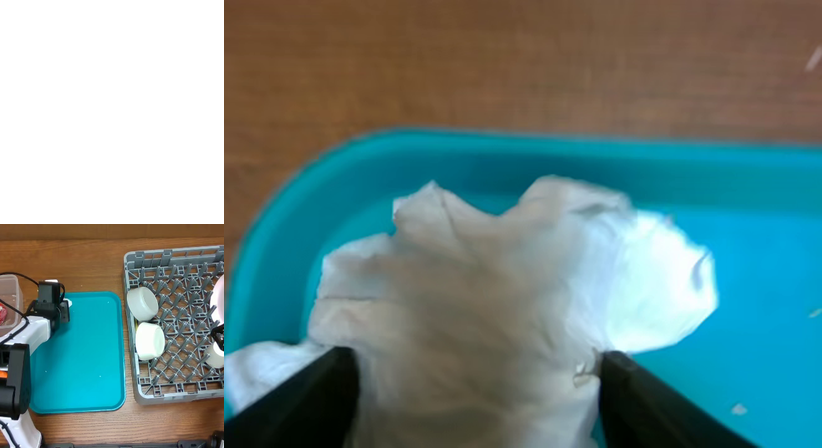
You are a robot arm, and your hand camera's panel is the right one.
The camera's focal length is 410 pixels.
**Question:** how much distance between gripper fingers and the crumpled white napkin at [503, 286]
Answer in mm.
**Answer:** 21

